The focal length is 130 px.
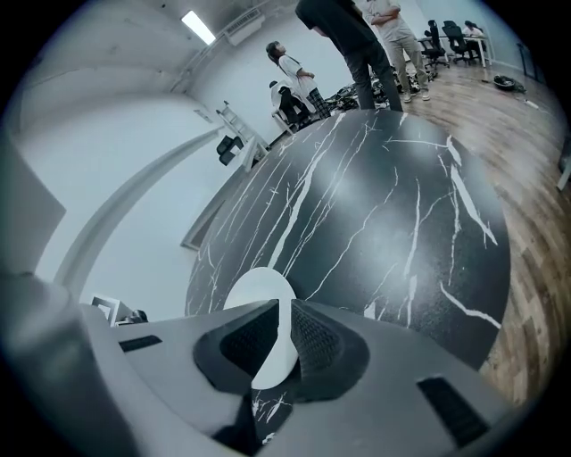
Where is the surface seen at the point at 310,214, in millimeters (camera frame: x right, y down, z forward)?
(35, -26, 191)

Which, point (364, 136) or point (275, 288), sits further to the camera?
point (364, 136)

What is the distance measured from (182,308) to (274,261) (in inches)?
46.94

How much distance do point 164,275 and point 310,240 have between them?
128.2 centimetres

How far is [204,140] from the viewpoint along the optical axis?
2183 millimetres

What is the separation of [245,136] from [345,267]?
4.570 m

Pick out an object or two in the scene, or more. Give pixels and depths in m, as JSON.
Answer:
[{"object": "plate", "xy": [256, 293], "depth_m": 0.176}]

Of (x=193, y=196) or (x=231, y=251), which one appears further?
(x=193, y=196)

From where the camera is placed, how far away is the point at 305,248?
0.548 ft

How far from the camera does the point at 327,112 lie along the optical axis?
1.800 meters

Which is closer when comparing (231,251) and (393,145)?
(393,145)

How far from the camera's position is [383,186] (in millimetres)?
132

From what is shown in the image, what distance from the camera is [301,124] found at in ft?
8.086

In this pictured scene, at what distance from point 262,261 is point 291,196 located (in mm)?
128

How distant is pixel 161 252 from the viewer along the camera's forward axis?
92.3 cm

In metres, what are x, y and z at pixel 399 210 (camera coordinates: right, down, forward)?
(0.112, -0.022, 0.109)

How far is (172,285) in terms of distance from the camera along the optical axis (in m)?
0.882

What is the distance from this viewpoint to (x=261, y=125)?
3235mm
